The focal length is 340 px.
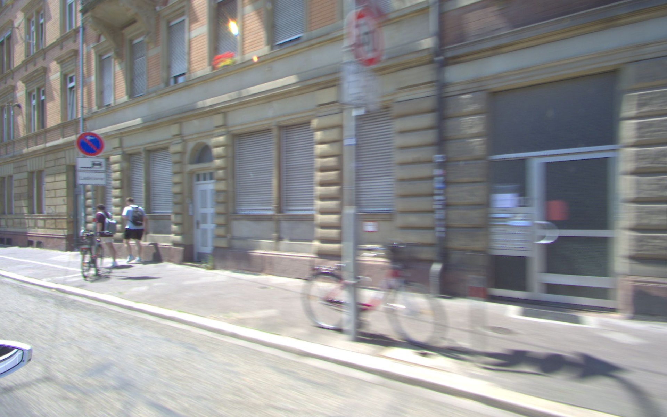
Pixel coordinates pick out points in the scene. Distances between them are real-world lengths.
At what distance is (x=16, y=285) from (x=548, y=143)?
10902mm

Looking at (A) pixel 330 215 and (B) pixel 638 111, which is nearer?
(B) pixel 638 111

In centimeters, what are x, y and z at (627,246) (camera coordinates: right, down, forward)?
(399, 41, 464)

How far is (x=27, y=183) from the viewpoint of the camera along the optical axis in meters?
16.0

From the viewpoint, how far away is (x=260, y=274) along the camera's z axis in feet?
25.9

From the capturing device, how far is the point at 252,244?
836 cm

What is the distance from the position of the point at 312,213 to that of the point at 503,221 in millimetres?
3882

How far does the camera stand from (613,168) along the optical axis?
4822mm

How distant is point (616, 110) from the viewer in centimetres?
481

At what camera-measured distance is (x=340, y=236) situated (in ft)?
22.9

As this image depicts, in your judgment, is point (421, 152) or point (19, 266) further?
point (19, 266)

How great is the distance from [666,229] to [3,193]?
84.1 feet

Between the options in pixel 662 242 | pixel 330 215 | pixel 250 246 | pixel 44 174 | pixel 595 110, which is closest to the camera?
pixel 662 242

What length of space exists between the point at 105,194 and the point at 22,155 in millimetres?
7487

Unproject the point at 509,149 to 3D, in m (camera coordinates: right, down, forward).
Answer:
(2.85, -1.02, 5.55)

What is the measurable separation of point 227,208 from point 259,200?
0.91m

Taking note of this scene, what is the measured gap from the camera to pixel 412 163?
20.3 ft

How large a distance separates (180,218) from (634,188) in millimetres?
9864

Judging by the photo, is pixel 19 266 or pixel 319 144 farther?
pixel 19 266

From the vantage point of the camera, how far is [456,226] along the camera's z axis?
18.9ft

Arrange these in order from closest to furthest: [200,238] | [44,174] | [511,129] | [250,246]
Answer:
[511,129] → [250,246] → [200,238] → [44,174]

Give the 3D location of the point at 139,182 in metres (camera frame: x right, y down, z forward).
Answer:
(-6.51, -1.04, 11.43)

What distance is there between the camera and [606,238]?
489 centimetres
